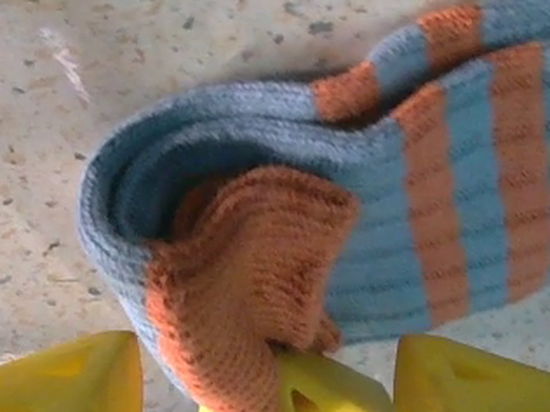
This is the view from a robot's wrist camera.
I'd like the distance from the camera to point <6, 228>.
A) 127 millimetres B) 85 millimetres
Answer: A
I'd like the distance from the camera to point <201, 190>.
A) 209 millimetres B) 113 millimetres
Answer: B
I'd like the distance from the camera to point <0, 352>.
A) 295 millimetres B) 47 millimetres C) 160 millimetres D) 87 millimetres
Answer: C
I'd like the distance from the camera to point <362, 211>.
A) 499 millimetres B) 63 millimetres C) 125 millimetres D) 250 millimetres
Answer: C
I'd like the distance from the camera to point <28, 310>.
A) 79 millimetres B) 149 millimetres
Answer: B
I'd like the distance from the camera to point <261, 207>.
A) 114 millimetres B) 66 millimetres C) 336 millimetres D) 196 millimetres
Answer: A
